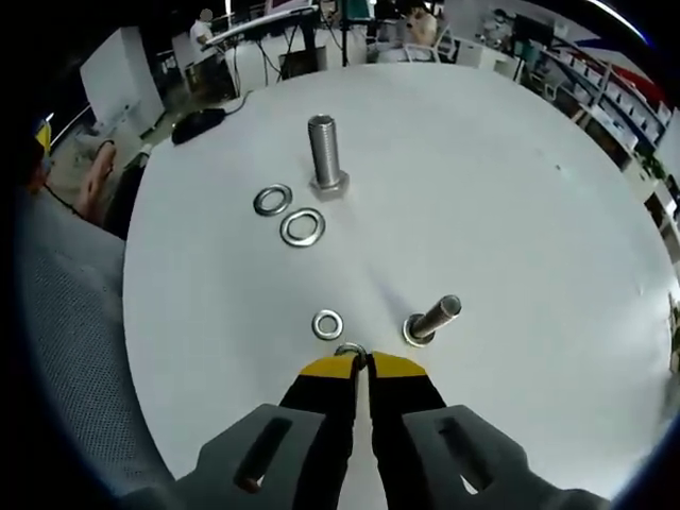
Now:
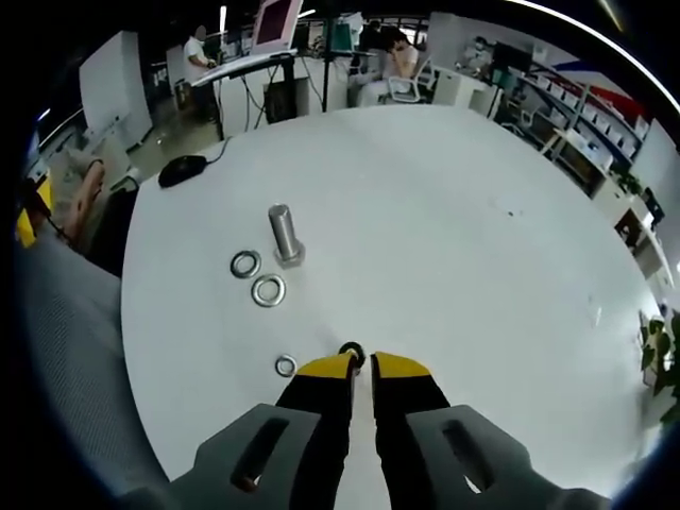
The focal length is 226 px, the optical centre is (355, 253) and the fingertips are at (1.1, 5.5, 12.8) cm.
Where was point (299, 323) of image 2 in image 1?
[343, 265]
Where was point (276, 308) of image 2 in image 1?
[313, 247]
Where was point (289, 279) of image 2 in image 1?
[328, 213]
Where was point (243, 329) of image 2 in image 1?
[269, 277]
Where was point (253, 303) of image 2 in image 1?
[283, 243]
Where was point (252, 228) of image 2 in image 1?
[280, 164]
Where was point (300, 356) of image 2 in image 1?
[343, 311]
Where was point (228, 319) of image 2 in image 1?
[250, 266]
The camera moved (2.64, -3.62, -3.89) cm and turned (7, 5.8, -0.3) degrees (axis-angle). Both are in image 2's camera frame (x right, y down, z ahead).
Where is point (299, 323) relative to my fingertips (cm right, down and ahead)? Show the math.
Match in image 1: (343, 265)
Lens distortion: too large to triangulate
Depth by eye ~ 19.2 cm
Right of the camera ~ -5.1 cm
Down from the camera ~ 6.3 cm
From the fingertips = (right, down, depth) - fingertips = (-5.1, 6.3, 19.2) - (1.1, 5.5, 12.8) = (-6.2, 0.8, 6.4) cm
Is that point where the fingertips would close? no
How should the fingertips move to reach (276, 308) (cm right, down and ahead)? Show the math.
Match in image 1: (313, 247)
Lens distortion: too large to triangulate
Depth by eye ~ 19.8 cm
Right of the camera ~ -7.3 cm
Down from the camera ~ 5.2 cm
From the fingertips = (right, down, depth) - fingertips = (-7.3, 5.2, 19.8) - (1.1, 5.5, 12.8) = (-8.4, -0.3, 7.0) cm
Is that point where the fingertips would close? no
